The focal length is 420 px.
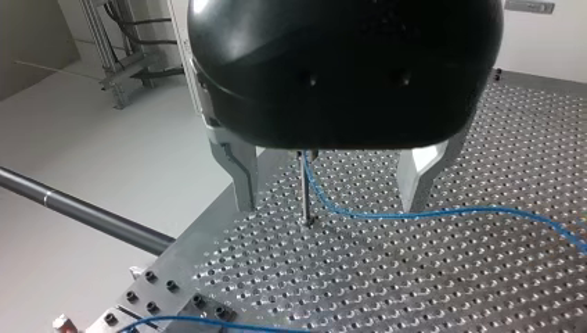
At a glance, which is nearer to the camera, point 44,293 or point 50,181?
point 44,293

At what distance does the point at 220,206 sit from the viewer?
0.564 meters

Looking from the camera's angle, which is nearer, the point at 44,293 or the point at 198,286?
the point at 198,286

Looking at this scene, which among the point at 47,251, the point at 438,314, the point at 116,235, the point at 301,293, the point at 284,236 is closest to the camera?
the point at 438,314

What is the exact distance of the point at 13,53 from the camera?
221.4cm

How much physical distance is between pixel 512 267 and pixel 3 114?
8.189 feet

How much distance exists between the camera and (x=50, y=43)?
236.5cm

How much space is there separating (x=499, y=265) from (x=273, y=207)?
276 millimetres

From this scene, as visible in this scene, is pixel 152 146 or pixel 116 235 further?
pixel 152 146

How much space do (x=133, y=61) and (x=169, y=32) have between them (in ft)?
0.766

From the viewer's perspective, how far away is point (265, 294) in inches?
17.87

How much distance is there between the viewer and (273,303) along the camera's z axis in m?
0.445

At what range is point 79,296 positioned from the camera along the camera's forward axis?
4.432ft

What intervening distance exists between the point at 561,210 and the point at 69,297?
138.3cm

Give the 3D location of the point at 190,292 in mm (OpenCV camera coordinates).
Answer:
(-118, 123, 461)

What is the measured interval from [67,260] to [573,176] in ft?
4.927

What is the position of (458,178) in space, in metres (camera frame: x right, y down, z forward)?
(0.221, -0.002, 0.580)

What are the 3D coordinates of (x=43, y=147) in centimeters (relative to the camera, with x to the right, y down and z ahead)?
(-116.5, -14.5, 193.2)

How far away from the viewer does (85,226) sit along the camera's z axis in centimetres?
158.1

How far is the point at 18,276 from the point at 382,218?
140.7 cm

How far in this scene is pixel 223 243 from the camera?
0.511 meters

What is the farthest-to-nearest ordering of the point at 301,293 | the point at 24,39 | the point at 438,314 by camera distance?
the point at 24,39 > the point at 301,293 > the point at 438,314

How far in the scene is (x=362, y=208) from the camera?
0.545m
